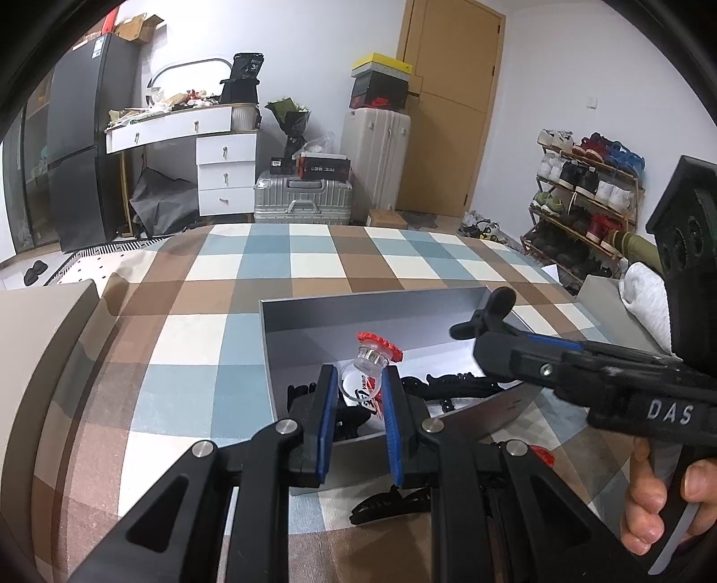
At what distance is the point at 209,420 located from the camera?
0.491 feet

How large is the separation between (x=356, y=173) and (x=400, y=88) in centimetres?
62.1

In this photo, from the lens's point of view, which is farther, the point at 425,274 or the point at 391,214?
the point at 391,214

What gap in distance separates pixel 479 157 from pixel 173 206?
2.308 meters

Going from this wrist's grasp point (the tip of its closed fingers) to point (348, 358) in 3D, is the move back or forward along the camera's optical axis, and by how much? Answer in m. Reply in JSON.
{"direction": "forward", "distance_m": 0.077}

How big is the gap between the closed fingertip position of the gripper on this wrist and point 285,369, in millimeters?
78

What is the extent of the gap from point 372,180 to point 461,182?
41.76 inches

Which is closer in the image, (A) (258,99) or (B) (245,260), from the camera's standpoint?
(B) (245,260)

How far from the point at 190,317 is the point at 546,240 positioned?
1723mm

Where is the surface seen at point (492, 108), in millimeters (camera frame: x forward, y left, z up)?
(1658, -1116, 1649)

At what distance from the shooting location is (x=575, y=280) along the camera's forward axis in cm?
113.5

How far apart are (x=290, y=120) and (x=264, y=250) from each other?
56.96 inches

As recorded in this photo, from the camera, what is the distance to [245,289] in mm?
271

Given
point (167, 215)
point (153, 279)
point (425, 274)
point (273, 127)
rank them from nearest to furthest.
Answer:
point (153, 279) < point (425, 274) < point (167, 215) < point (273, 127)

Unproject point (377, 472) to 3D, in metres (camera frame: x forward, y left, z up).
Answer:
(0.134, -0.011, -0.093)

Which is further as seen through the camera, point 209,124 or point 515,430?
point 209,124

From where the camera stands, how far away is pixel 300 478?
2.57 inches

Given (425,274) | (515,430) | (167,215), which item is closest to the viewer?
(515,430)

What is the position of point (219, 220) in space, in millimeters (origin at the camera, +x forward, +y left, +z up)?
(1404, 812, 498)

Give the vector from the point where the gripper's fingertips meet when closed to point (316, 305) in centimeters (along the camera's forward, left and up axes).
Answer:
(3.9, 2.6, 3.5)

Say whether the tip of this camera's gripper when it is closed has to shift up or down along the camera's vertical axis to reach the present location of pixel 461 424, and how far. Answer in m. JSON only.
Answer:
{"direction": "down", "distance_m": 0.028}

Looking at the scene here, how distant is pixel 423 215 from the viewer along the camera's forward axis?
2.097 meters

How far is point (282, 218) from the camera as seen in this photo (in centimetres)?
123.4

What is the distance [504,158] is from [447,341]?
2.146 m

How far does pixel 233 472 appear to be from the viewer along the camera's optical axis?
63 millimetres

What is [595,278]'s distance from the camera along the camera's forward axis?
0.358 metres

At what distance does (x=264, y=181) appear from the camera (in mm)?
1146
